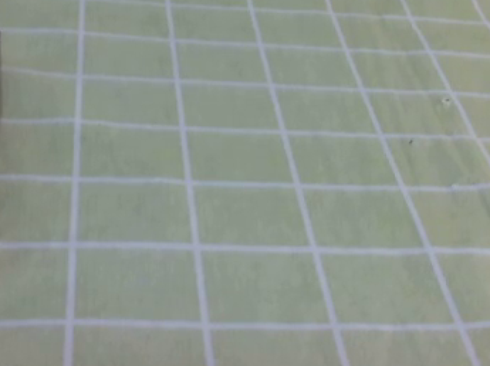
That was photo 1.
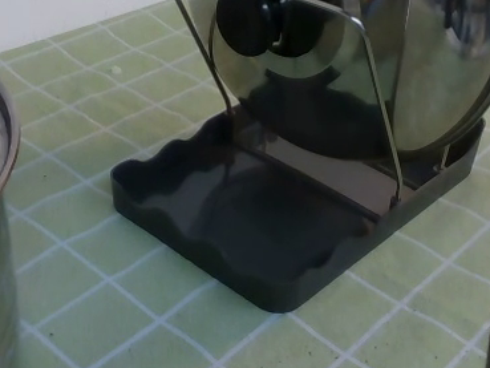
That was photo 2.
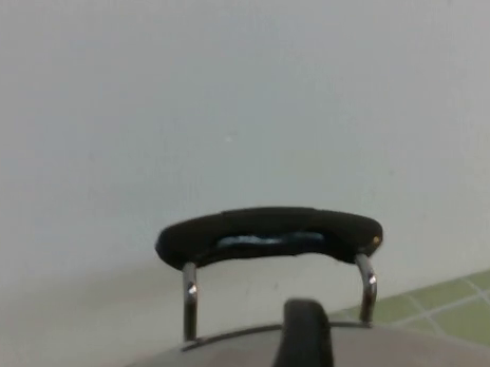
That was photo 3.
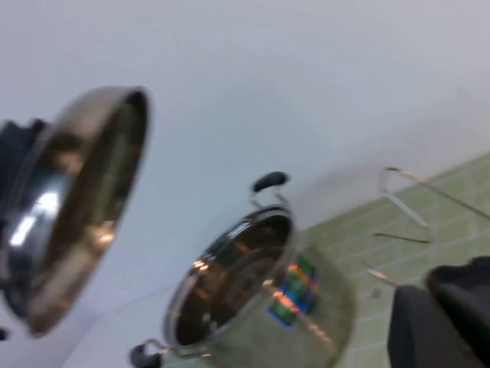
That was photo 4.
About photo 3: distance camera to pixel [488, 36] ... 38.3 cm.
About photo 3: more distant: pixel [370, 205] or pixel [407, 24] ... Pixel [370, 205].
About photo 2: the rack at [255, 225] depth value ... 48.9 cm.
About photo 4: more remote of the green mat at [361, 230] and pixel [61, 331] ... Pixel [61, 331].
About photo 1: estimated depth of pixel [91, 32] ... 60.7 cm.
